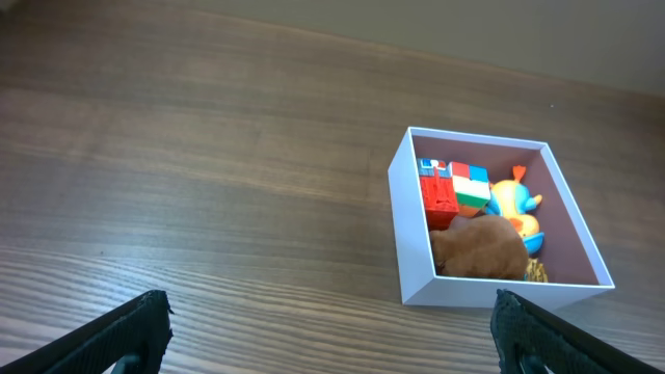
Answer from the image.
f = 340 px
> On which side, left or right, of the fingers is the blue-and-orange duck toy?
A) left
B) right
B
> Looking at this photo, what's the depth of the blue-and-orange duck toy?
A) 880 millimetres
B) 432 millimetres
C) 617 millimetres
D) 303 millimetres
B
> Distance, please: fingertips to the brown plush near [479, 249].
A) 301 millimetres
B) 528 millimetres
A
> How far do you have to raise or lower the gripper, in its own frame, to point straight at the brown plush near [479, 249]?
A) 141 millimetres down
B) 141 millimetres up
A
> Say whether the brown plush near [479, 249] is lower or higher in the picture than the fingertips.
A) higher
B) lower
A
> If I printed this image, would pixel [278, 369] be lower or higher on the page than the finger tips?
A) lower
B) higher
A
